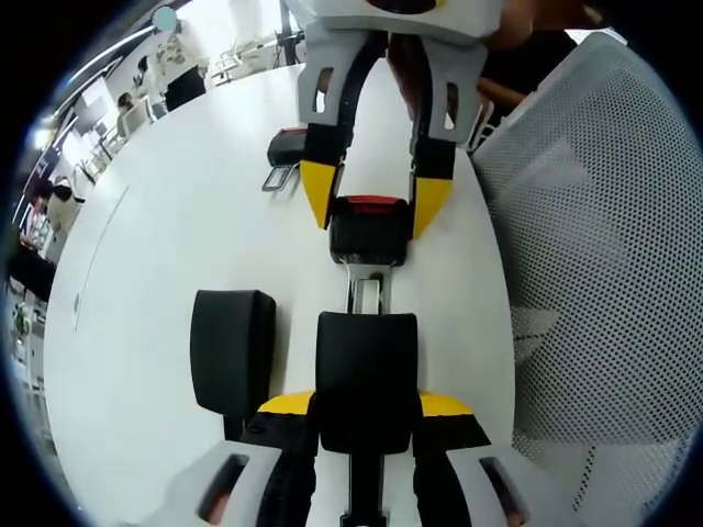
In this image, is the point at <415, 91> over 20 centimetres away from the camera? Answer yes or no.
No
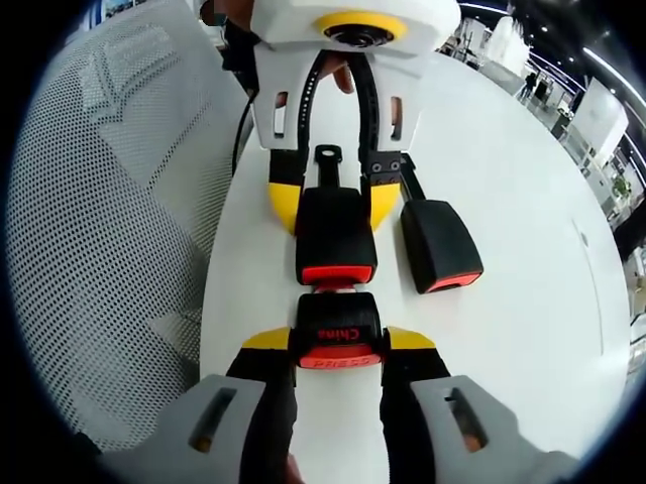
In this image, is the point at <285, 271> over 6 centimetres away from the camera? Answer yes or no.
Yes
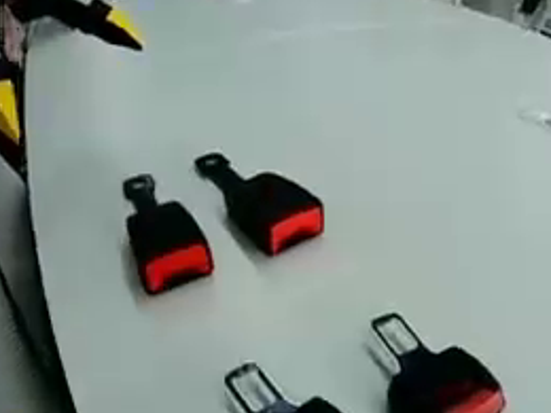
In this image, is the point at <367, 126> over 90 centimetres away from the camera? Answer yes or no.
No
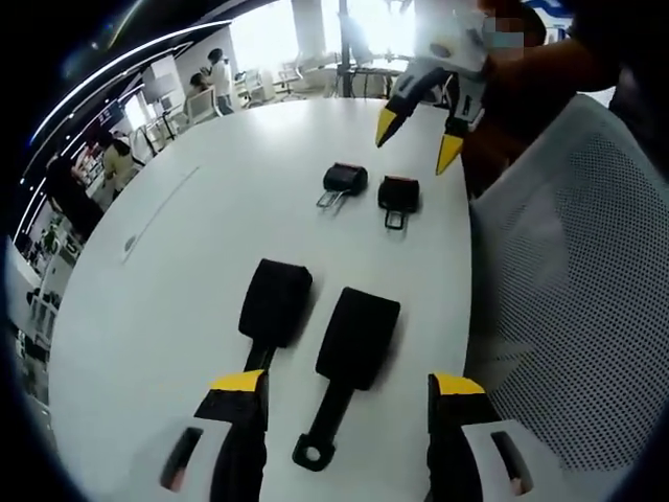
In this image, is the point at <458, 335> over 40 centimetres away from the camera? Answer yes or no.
No
